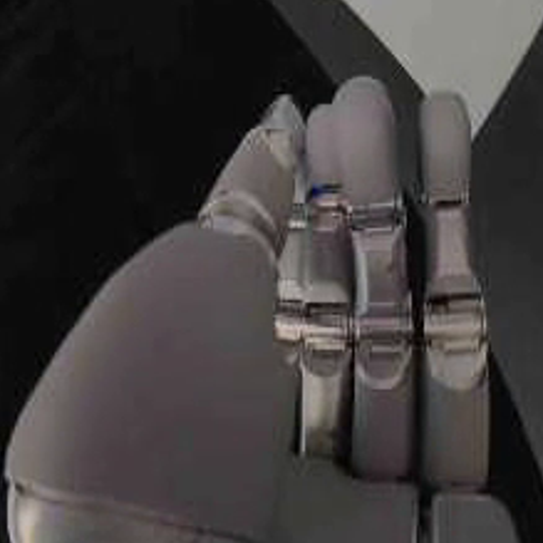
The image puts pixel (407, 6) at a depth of 21 centimetres.
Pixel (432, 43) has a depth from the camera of 21 centimetres.
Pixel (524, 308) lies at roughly 25 centimetres from the camera.
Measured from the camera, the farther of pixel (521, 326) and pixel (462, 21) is pixel (521, 326).
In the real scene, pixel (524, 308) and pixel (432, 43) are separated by 20 centimetres, point to point.
